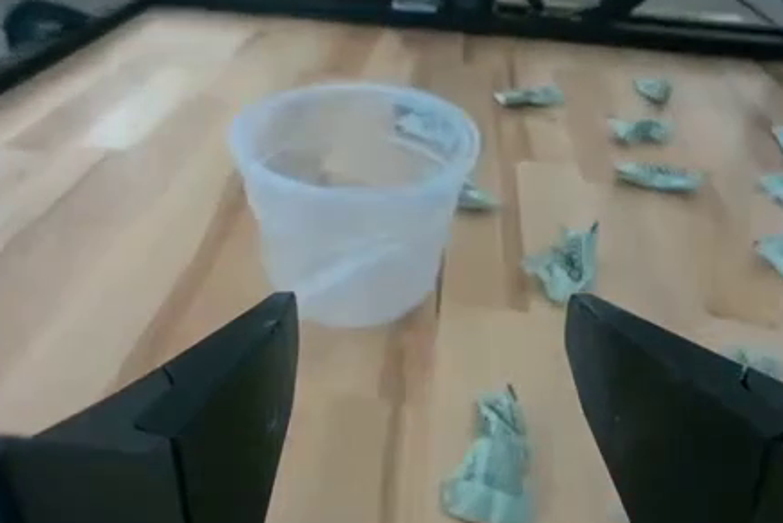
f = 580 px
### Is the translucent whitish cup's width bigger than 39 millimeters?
yes

